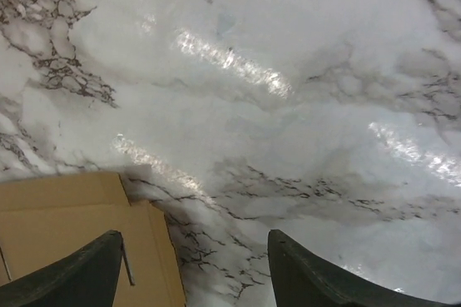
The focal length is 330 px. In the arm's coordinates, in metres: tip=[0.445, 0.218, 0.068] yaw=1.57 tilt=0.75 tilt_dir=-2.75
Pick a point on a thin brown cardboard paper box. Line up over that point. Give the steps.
Thin brown cardboard paper box: at (15, 228)
Spot straight below the gripper: (224, 211)
Error right in the picture ≈ -0.176 m
Error up in the picture ≈ -0.027 m
Picture right, in the arm's axes = (cos(yaw), sin(yaw)) = (cos(1.57), sin(1.57)) = (0.001, 1.000)
Picture up, in the arm's axes = (-sin(yaw), cos(yaw)) = (-1.000, 0.001)
Move = error right × picture right + error up × picture up = -0.176 × (0.001, 1.000) + (-0.027) × (-1.000, 0.001) = (0.027, -0.176) m
Target = tip + move = (0.445, 0.218) + (0.027, -0.176) = (0.472, 0.042) m
Distance to move = √(0.027² + (-0.176)²) = 0.178 m
Already lined up (within 0.02 m)? 0.178 ≥ 0.02, so no
